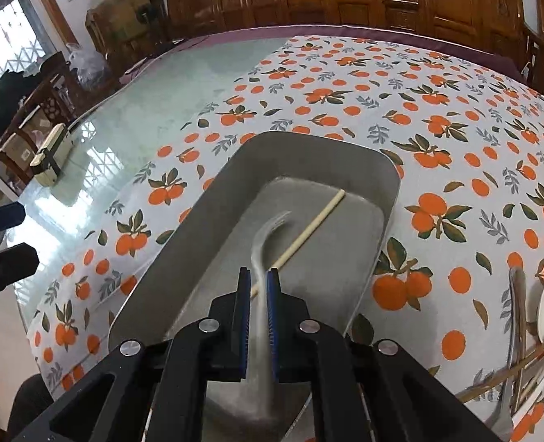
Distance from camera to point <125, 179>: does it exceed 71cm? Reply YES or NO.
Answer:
NO
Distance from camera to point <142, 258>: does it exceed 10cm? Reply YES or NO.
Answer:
YES
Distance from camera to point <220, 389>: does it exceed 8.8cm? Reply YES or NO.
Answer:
YES
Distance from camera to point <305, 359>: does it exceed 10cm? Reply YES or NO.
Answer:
NO
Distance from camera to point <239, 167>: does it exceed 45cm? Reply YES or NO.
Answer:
NO
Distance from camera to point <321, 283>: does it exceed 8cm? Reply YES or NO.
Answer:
YES
